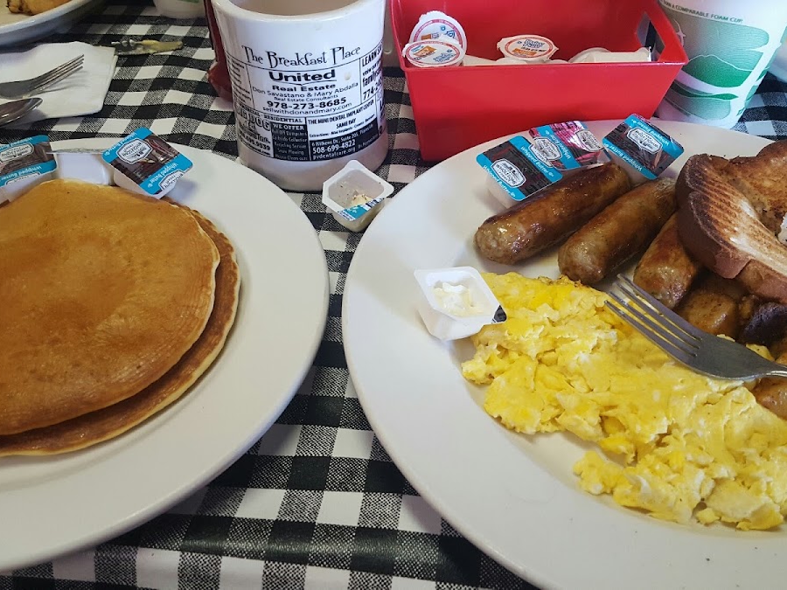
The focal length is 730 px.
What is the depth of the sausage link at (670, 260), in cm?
38.3
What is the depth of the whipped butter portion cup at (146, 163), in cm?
42.8
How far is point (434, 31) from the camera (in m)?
0.47
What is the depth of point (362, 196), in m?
0.45
